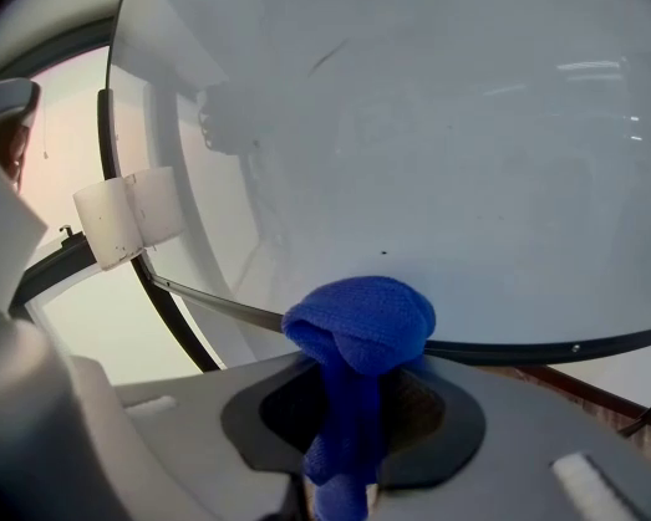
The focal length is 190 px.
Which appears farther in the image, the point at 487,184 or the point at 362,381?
the point at 362,381

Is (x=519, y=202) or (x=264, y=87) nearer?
(x=519, y=202)

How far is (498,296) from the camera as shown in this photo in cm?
7.3

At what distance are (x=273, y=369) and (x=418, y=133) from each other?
11.8cm

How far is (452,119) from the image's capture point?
0.055 metres

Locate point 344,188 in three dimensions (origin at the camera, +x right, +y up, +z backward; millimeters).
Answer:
(9, 37, -92)

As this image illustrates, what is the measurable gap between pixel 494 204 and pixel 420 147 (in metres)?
0.042

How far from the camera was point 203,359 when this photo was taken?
382 millimetres

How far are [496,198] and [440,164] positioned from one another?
29mm

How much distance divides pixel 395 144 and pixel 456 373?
10.3 cm

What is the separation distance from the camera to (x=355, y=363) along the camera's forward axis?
8.0 centimetres

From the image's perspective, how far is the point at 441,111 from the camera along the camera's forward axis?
0.183 feet

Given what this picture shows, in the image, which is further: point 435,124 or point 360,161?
point 360,161

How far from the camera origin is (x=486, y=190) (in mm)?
59

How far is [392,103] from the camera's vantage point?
0.210 ft

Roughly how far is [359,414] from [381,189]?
0.121 meters

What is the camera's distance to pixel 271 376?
2.73 inches

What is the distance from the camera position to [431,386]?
0.187 ft

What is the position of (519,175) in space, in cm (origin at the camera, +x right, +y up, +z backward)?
(8.0, 3.6, -4.9)

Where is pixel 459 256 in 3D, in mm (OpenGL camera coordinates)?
(65, 1, -77)

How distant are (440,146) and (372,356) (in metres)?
0.097
